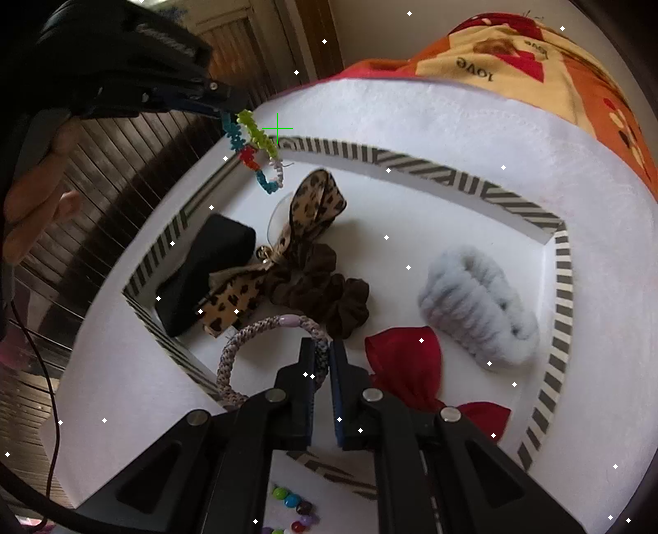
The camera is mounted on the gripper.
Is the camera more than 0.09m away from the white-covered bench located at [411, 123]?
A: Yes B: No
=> A
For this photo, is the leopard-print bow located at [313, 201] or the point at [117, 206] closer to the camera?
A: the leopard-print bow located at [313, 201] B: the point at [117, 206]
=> A
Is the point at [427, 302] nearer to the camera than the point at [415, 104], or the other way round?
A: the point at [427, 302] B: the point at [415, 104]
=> A
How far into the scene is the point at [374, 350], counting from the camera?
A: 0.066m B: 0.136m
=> B
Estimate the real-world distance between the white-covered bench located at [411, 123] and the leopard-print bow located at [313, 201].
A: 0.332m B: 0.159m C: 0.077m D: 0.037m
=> B
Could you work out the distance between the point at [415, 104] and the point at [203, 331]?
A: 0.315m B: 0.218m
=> A
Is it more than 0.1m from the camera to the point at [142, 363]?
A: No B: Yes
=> B
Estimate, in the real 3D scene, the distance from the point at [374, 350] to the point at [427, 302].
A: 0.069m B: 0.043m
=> B
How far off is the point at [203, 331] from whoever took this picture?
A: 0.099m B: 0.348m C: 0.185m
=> C
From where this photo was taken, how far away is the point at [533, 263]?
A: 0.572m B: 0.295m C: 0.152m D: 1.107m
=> C
